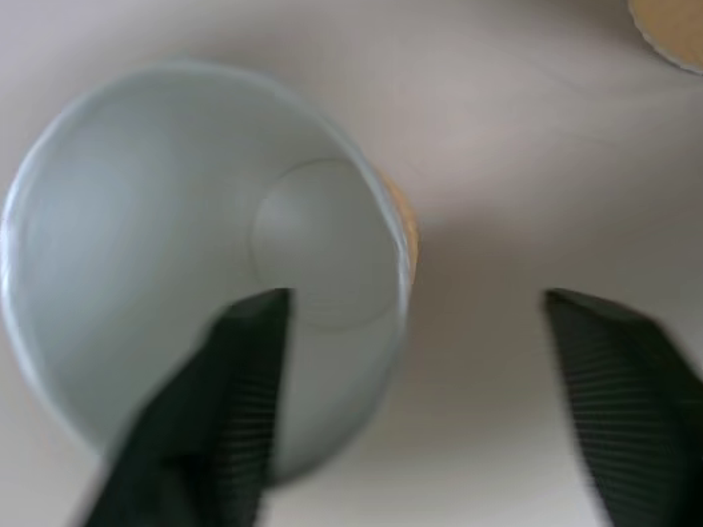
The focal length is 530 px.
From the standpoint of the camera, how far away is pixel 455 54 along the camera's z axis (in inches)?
6.51

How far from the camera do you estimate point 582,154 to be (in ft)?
0.51

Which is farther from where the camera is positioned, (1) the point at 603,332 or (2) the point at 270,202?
(2) the point at 270,202

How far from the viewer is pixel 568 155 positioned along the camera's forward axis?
15.7 centimetres

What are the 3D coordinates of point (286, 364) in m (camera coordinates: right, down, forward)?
(-0.012, 0.019, 0.096)

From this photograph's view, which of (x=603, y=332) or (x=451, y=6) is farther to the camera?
(x=451, y=6)

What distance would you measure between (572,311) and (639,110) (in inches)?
3.58

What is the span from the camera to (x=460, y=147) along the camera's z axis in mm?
167

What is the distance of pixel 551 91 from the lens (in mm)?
157

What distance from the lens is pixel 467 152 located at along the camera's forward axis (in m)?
0.17

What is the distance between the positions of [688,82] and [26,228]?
0.17 metres

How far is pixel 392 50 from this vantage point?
17.1cm

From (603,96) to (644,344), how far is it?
10.6 centimetres

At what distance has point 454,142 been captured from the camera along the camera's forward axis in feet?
0.55

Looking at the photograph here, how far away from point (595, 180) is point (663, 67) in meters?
0.04

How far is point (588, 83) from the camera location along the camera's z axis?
0.15 meters

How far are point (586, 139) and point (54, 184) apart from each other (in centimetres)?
14.1

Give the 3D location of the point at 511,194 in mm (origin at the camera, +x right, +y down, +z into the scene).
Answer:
(50, -22, 163)

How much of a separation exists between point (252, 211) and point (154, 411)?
11.0 centimetres

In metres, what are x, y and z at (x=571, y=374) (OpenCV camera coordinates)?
(0.040, 0.020, 0.093)
